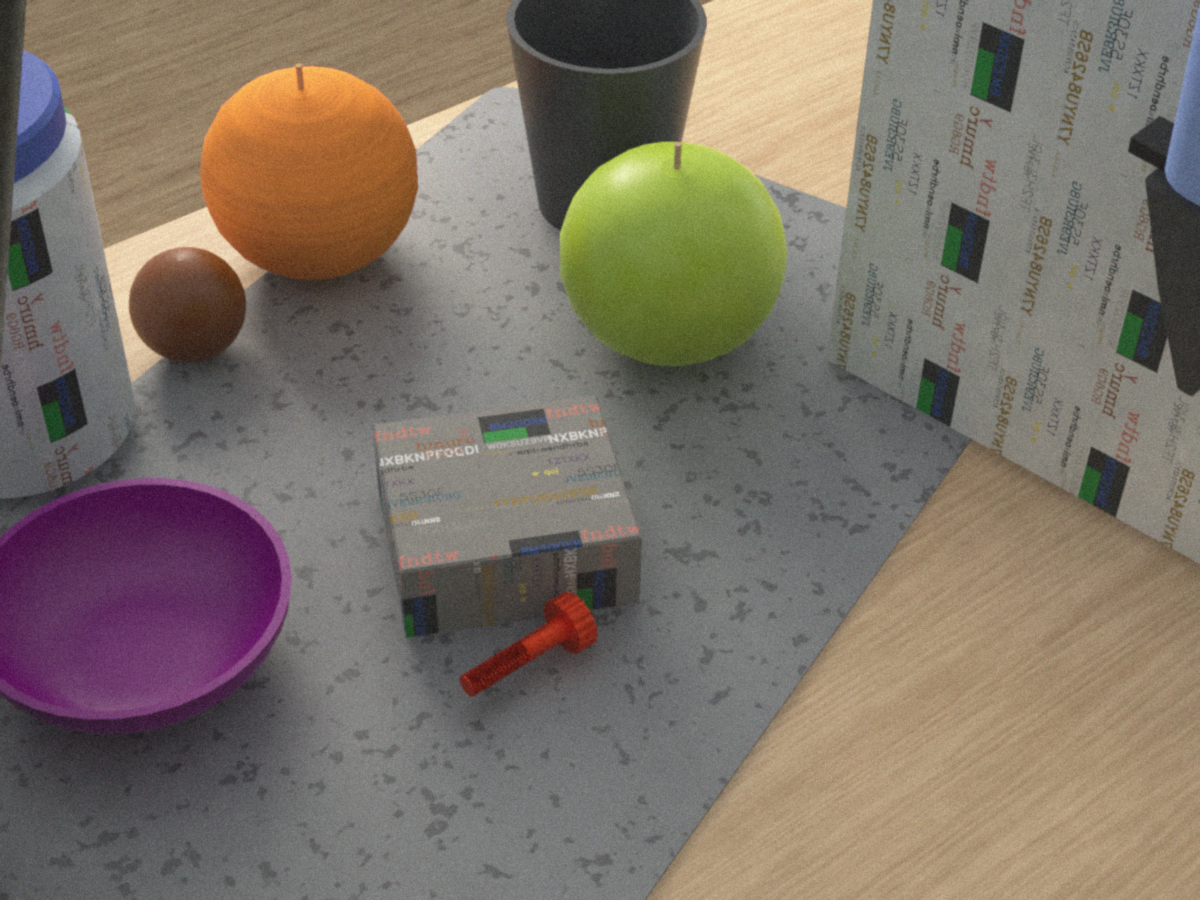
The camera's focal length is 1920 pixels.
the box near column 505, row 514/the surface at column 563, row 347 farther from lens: The surface at column 563, row 347
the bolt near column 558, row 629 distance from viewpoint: 61.0 cm
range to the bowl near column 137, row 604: 62.7 cm
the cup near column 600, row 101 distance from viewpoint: 72.1 cm
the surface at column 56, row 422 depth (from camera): 64.5 cm
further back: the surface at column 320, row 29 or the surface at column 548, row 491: The surface at column 320, row 29
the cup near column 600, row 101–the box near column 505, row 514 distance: 18.5 cm
